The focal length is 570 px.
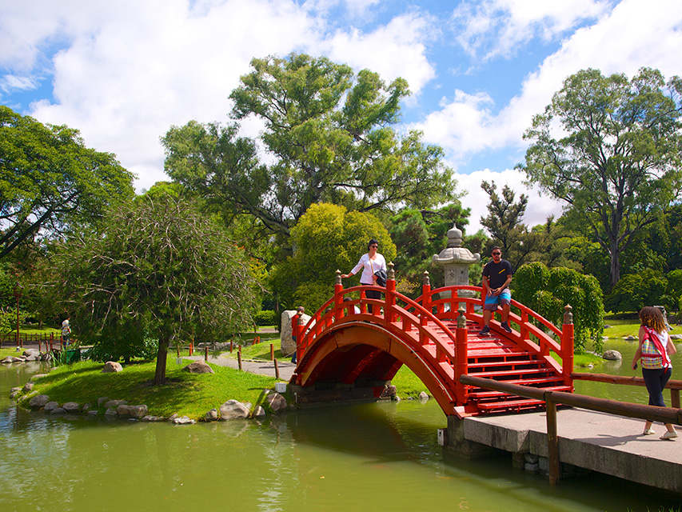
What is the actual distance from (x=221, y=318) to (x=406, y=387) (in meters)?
5.60

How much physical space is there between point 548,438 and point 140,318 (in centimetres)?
925

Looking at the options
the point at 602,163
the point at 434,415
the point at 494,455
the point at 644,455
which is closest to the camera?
the point at 644,455

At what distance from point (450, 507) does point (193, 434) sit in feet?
21.2

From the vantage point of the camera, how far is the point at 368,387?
49.7 ft

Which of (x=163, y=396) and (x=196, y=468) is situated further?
(x=163, y=396)

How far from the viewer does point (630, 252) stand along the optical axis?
4725cm

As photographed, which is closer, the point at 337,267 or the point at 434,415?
the point at 434,415

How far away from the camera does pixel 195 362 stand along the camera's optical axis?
660 inches

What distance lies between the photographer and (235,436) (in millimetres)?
11522

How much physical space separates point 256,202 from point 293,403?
65.2 ft

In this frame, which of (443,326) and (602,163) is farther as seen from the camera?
(602,163)

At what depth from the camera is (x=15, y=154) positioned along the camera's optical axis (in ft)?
74.6

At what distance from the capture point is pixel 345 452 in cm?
1025

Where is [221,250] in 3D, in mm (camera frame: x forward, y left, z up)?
(14410, 3012, 153)

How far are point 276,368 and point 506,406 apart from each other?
27.5ft

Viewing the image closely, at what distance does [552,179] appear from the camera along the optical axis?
4254cm

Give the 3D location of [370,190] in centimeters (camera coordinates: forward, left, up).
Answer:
(3231, -169, 377)

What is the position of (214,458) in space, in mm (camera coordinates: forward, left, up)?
(9937, 2202, -3520)

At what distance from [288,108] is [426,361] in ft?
88.5

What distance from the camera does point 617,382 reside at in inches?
342

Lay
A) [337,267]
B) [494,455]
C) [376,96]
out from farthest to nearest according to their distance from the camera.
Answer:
[376,96] > [337,267] > [494,455]

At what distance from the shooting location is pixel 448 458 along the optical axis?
30.2 ft
